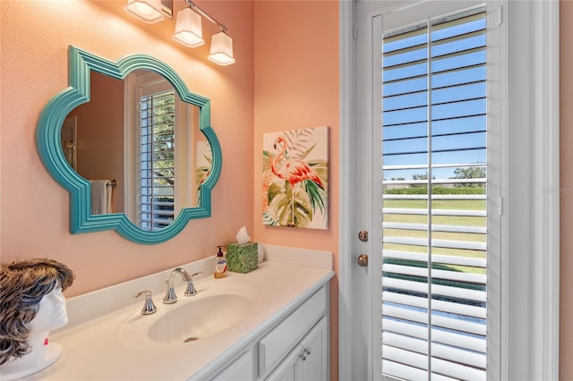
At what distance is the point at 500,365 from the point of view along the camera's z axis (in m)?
1.16

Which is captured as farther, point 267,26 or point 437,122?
point 267,26

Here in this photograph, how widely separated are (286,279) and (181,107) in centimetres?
94

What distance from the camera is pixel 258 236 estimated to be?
171 cm

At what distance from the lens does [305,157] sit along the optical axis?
1521mm

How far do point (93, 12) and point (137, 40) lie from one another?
0.51 feet

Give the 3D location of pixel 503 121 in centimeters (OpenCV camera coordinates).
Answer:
(90, -29, 115)

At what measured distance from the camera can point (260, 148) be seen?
5.56ft

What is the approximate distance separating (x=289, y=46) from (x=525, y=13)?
1.07 metres

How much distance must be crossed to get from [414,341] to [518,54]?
133 cm

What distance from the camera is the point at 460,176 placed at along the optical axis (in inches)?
47.9

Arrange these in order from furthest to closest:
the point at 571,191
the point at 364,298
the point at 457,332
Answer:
1. the point at 364,298
2. the point at 457,332
3. the point at 571,191

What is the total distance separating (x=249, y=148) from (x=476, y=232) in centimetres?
124

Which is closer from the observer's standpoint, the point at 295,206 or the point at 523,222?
the point at 523,222

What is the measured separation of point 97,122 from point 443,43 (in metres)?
1.47

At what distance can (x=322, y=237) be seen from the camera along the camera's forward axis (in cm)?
151

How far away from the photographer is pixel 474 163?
1.19 metres

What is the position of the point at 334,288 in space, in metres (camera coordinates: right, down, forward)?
(0.26, 0.52, 1.47)

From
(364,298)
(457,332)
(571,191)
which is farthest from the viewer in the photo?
(364,298)

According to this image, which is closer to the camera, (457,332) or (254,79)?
(457,332)

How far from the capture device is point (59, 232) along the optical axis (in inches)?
34.2

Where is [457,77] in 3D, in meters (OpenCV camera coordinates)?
(0.76, -0.50, 1.23)

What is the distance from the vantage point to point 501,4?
1.16 metres
